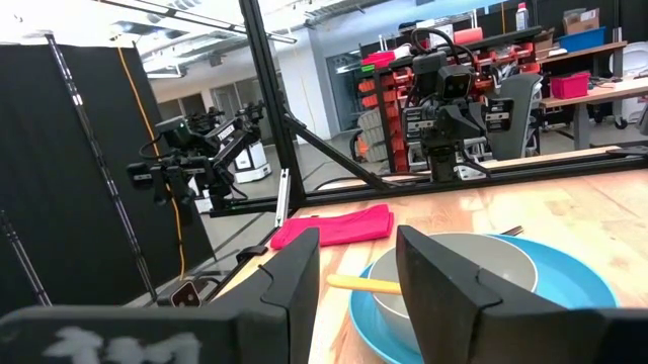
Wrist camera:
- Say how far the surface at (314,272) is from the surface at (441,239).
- ~14.0 in.
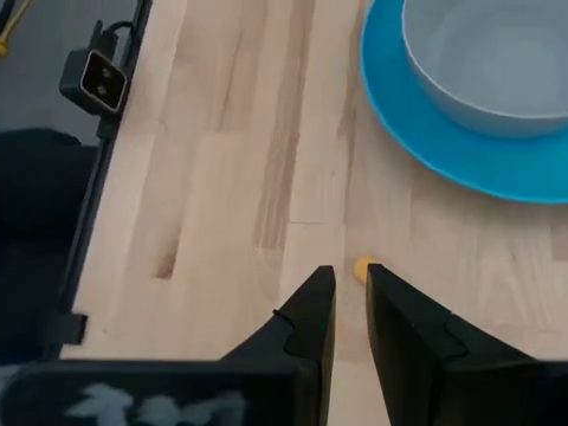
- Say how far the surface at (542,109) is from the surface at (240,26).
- ~10.8 in.
